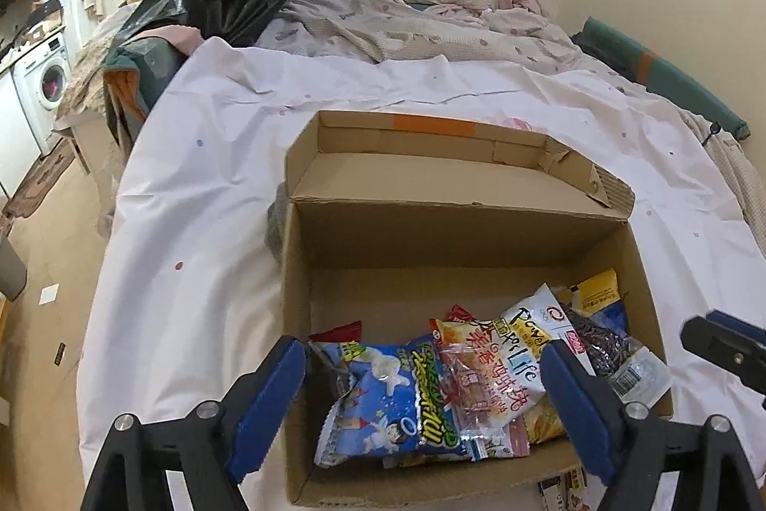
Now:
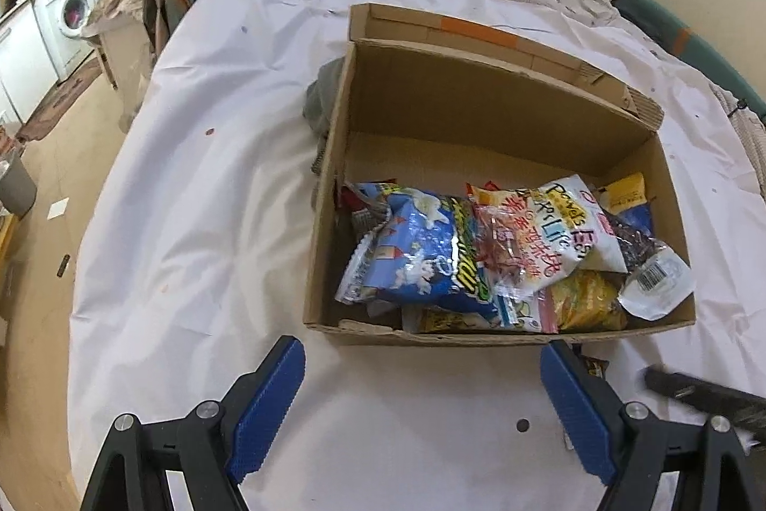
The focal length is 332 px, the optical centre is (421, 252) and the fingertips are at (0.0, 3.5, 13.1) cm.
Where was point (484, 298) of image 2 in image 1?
[452, 444]
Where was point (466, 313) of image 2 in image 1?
[439, 454]
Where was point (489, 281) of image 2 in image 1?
[458, 421]
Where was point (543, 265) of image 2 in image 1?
[509, 401]
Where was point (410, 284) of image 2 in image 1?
[379, 448]
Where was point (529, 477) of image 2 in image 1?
out of view
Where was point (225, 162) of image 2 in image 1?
[197, 301]
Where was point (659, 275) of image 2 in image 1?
[633, 380]
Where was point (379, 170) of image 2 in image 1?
[345, 310]
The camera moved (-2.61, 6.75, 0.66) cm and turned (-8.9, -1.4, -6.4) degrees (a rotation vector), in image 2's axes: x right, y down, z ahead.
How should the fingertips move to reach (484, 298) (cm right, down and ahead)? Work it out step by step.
Match in image 1: (452, 444)
Lens distortion: too large to triangulate
Estimated depth ≈ 19.8 cm
Right of the camera ≈ 3.9 cm
Down from the camera ≈ 2.8 cm
Offset = (right, down, depth) − fingertips = (3.9, 2.8, 19.8) − (0.0, 3.5, 13.1) = (3.9, -0.7, 6.7) cm
Between the fingers? no
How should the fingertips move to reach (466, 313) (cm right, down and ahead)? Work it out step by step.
Match in image 1: (439, 454)
Lens distortion: too large to triangulate
Estimated depth ≈ 20.5 cm
Right of the camera = (x − centre x) × depth ÷ focal length = (466 − 421) × 20.5 ÷ 332 = 2.8 cm
Down from the camera = (y − centre y) × depth ÷ focal length = (313 − 252) × 20.5 ÷ 332 = 3.8 cm
Offset = (right, down, depth) − fingertips = (2.8, 3.8, 20.5) − (0.0, 3.5, 13.1) = (2.8, 0.3, 7.4) cm
Between the fingers? no
